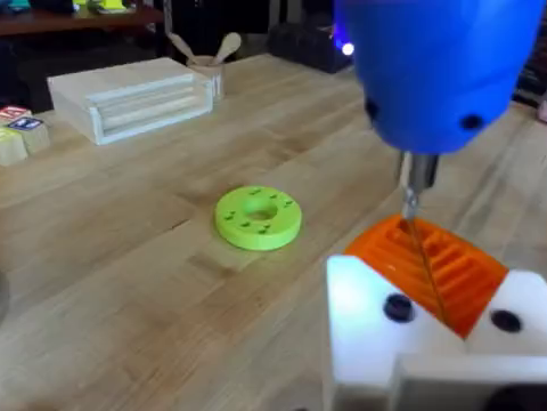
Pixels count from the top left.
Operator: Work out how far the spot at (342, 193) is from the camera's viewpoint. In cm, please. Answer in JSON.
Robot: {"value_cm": 51.4}
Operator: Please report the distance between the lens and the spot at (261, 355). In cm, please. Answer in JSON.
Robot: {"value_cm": 32.3}
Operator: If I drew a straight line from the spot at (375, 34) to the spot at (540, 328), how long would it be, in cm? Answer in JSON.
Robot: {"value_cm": 8.5}
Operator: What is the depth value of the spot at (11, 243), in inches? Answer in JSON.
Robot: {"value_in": 15.9}
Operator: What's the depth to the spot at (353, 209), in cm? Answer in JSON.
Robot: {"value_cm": 48.9}
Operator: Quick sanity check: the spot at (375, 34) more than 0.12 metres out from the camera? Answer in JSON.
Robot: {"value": false}
